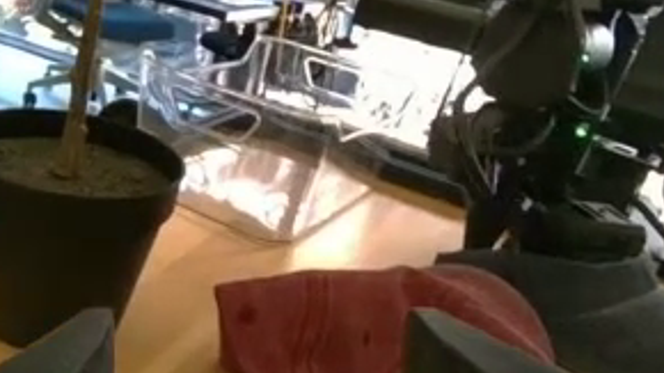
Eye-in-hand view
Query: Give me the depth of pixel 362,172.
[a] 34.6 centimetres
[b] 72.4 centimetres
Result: b
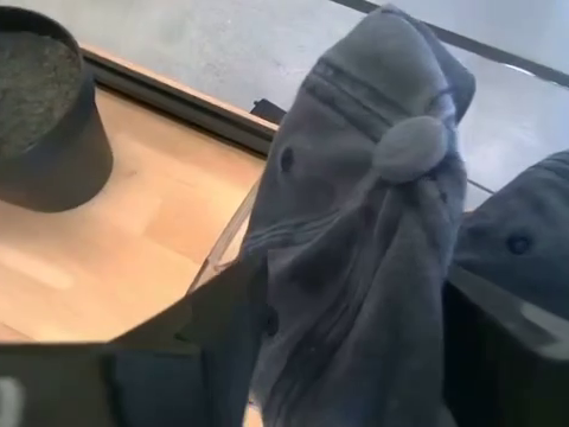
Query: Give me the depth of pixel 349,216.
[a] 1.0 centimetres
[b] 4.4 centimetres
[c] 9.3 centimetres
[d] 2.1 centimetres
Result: c
